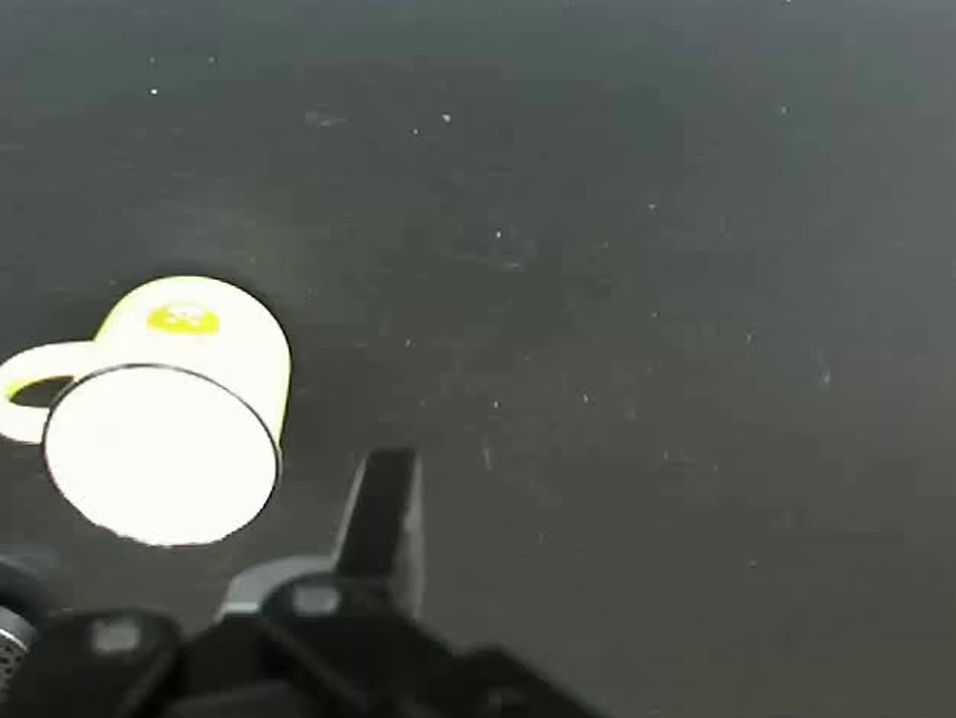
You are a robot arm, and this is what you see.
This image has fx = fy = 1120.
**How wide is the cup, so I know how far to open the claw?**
11.4 cm or so.

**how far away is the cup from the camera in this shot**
The camera is 45.3 cm from the cup.

